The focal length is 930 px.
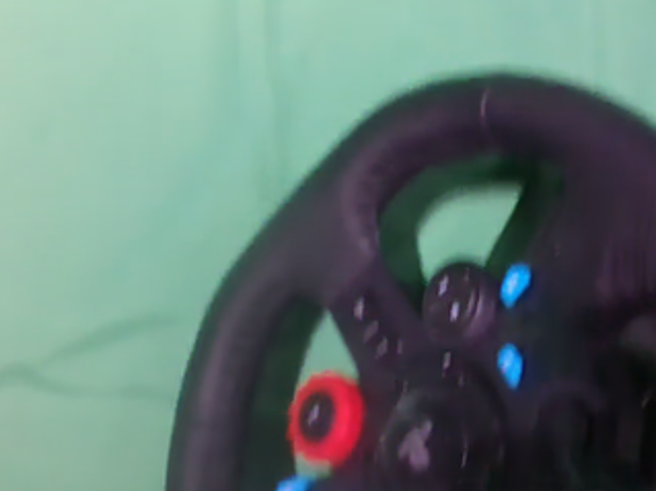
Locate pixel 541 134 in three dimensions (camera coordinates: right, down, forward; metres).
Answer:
(0.073, -0.038, 0.312)

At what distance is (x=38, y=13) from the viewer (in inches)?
19.13

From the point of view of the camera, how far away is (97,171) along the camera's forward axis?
0.496m

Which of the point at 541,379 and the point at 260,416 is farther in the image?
the point at 260,416

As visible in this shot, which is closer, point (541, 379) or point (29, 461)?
point (541, 379)

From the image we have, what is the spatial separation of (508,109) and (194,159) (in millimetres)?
215

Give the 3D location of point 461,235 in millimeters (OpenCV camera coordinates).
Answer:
(69, -5, 479)

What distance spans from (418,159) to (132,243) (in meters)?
0.205

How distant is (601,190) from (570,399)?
0.230 feet

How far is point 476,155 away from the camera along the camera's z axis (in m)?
0.336

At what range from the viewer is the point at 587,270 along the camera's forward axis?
0.302 metres

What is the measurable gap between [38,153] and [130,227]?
5.8 cm

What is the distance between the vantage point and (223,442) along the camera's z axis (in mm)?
393

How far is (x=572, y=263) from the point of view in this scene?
305 millimetres

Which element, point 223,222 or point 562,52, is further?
point 223,222

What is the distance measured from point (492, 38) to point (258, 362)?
20.3 centimetres

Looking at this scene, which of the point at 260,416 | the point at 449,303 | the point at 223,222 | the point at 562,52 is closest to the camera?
the point at 449,303

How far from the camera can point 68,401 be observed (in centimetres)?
51.5

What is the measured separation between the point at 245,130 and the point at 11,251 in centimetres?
13.8

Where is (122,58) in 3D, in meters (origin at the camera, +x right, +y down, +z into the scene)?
(-0.102, -0.094, 0.485)

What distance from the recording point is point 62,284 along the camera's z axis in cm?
50.6

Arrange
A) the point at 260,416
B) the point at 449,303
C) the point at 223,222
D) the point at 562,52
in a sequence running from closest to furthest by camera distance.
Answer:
1. the point at 449,303
2. the point at 260,416
3. the point at 562,52
4. the point at 223,222

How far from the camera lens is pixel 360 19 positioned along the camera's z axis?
0.470 metres
